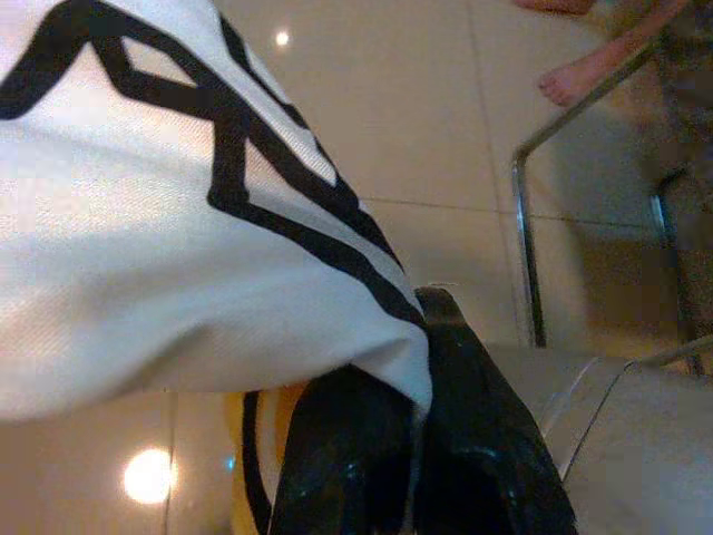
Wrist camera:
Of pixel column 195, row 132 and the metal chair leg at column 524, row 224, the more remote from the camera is the metal chair leg at column 524, row 224.
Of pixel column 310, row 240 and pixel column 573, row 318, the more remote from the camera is pixel column 573, row 318.
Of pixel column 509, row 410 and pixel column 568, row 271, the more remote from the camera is pixel column 568, row 271.
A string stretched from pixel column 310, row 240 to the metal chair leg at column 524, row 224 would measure eight hundred twenty-five millimetres.
